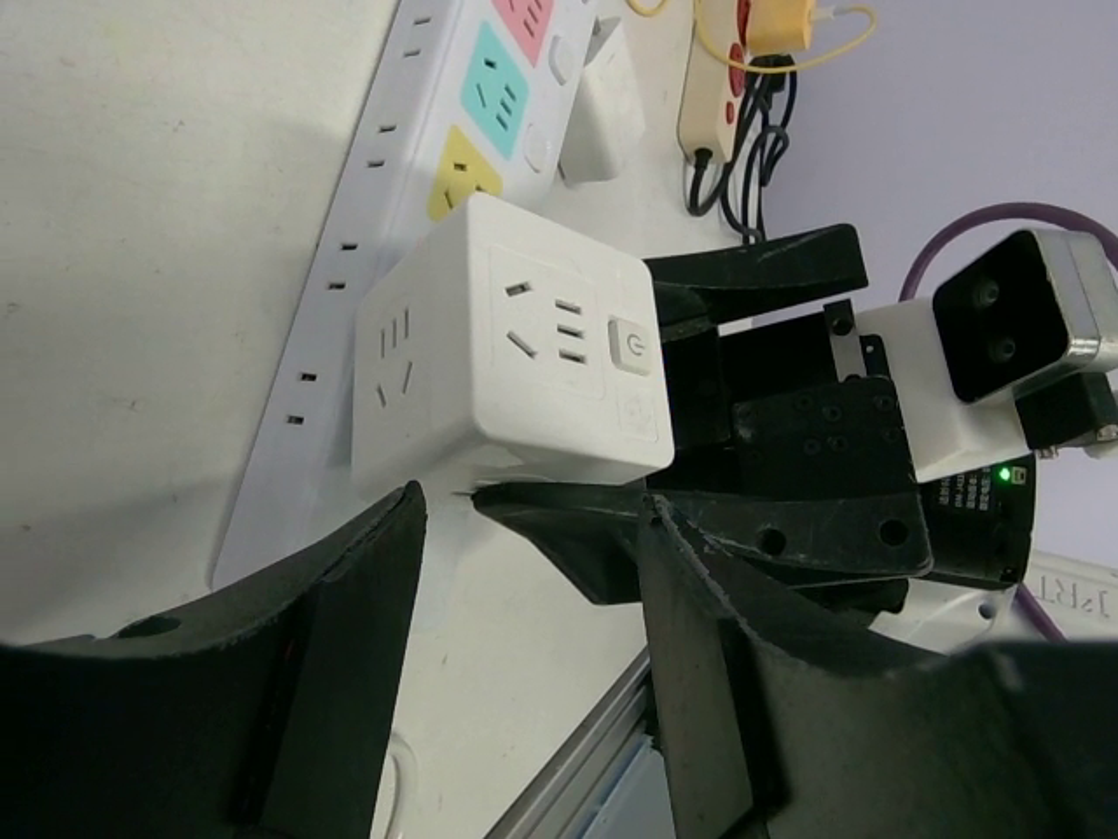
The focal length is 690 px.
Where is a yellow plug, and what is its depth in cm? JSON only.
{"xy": [778, 27], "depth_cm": 49.3}
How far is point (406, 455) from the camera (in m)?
0.154
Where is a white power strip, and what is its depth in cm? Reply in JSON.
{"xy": [472, 95], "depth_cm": 23.0}
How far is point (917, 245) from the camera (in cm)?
71.6
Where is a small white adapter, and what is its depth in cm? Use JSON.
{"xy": [510, 366], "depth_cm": 14.2}
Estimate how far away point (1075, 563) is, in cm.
32.3
